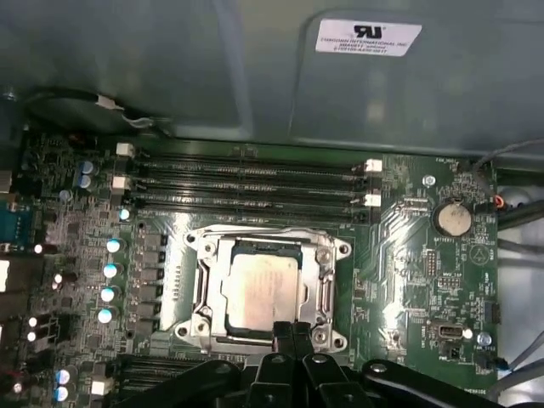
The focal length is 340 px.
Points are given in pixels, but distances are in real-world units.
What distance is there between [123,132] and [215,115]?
68 mm

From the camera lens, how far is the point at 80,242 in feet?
0.682

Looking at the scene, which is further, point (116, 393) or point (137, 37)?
point (116, 393)

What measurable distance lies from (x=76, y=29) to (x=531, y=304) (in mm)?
287

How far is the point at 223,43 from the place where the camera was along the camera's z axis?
11.7 centimetres

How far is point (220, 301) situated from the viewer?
0.648 feet

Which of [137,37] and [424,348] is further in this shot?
[424,348]

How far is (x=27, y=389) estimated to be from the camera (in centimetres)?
19.6

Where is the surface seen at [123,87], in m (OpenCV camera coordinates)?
(-0.070, -0.057, 0.160)

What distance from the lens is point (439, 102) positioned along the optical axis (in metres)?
0.146

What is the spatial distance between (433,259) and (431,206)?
0.109 ft

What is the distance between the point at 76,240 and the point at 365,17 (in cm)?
20.0

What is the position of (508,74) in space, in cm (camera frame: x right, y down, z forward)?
(8.6, -4.8, 12.0)

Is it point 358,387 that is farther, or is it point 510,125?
point 510,125

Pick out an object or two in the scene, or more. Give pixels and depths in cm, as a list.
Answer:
- silver frame cover (328, 255): 20.1 cm
- chip (261, 293): 19.7 cm
- square socket (198, 293): 20.0 cm
- round coin battery (450, 219): 20.3 cm

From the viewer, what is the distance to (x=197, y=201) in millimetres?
209

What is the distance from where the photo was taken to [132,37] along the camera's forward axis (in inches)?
4.69

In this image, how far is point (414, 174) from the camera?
0.698ft
